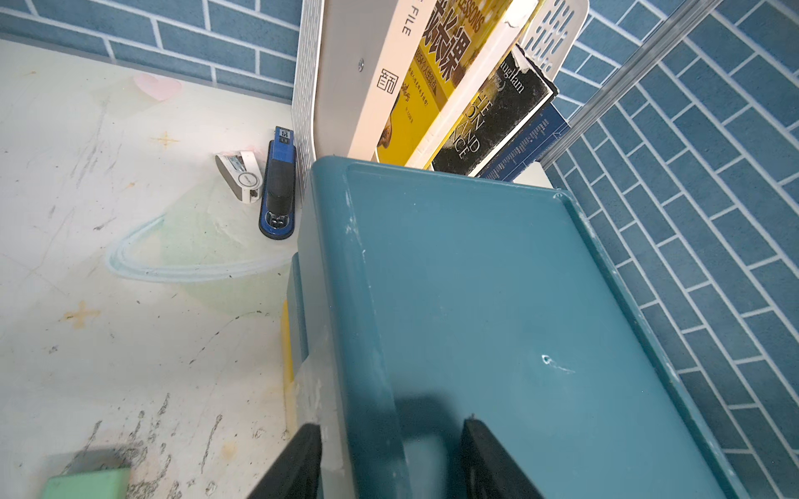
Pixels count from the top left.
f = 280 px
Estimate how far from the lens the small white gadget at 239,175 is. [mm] 342 millimeters.
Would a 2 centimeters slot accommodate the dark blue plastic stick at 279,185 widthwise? No.
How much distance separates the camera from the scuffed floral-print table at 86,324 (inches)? 9.7 inches.
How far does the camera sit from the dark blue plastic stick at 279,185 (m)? 0.332 meters.
